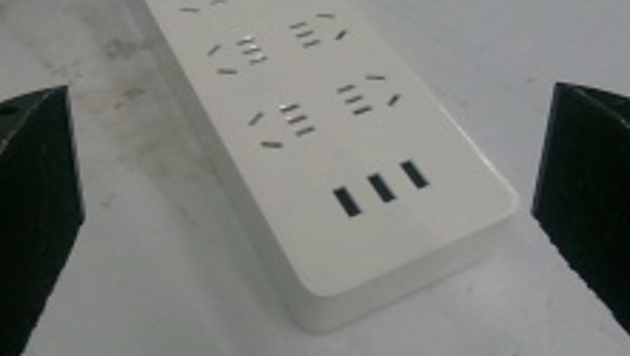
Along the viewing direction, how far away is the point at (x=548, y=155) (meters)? About 0.114 meters from the camera.
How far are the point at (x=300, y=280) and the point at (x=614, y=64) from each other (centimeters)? ~20.9 centimeters
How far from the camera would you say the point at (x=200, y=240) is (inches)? About 9.2 inches from the camera.
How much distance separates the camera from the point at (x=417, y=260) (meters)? The depth is 0.208 meters.
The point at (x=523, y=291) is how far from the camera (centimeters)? Looks like 23.6 centimeters.
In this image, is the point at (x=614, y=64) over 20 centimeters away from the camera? yes
